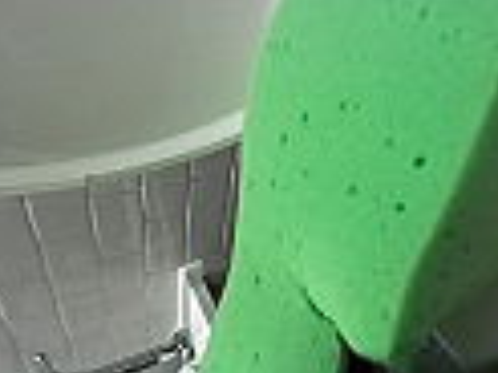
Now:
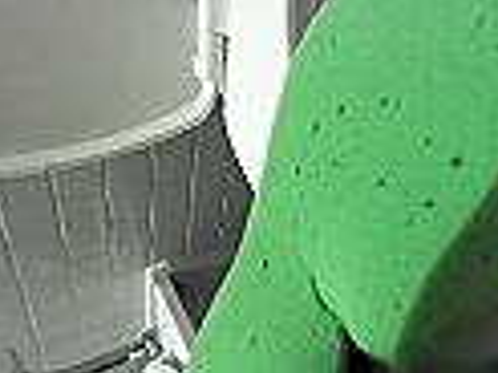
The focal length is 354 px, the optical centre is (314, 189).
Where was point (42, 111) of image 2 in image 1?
[77, 110]
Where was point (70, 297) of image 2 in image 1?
[102, 297]
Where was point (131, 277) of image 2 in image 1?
[164, 276]
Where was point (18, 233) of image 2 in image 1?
[49, 231]
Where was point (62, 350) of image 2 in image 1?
[94, 348]
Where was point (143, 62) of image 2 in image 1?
[204, 47]
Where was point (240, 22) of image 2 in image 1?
out of view
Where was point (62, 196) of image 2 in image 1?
[95, 193]
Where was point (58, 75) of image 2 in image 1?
[97, 62]
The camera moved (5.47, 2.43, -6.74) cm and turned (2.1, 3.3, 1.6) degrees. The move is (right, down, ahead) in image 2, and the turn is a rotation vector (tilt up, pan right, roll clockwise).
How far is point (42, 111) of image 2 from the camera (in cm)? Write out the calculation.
Match in image 1: (77, 110)
Lens distortion: small
With the camera's turn undone = (77, 110) rotated by (-2.1, -3.3, -1.6) degrees = (46, 128)
Disparity in y = 128 - 111 = 17 px
Pixels from centre = 128 - 189 = -61 px
Depth = (focal length * move down - pixels from centre * move ahead) / disparity = (354 * 2.43 - (-61) * (-6.74)) / 17 = (860.22 - 411.14) / 17 = 449.08 / 17 = 26.4 cm
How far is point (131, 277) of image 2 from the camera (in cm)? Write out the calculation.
Match in image 1: (164, 276)
Lens distortion: small
With the camera's turn undone = (164, 276) rotated by (-2.1, -3.3, -1.6) degrees = (140, 297)
Disparity in y = 297 - 277 = 20 px
Pixels from centre = 297 - 189 = 108 px
Depth = (focal length * move down - pixels from centre * move ahead) / disparity = (354 * 2.43 - 108 * (-6.74)) / 20 = (860.22 - (-727.92)) / 20 = 1588.14 / 20 = 79.4 cm
